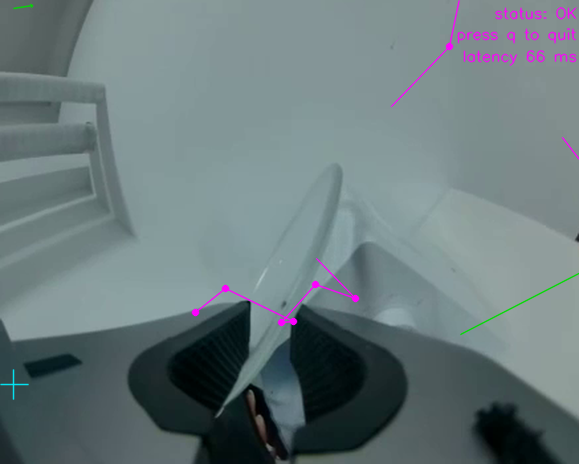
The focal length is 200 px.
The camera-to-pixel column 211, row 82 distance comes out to 0.44 m.
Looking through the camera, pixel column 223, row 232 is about 0.61 m away.
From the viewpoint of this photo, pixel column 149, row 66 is 0.45 m away.
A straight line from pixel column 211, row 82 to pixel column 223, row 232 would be 0.45 m long.
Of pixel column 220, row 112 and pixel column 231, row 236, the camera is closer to pixel column 220, row 112.
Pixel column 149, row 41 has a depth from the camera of 0.41 m.
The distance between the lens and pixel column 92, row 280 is 0.51 m.
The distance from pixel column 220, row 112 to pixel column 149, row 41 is 0.44 m.
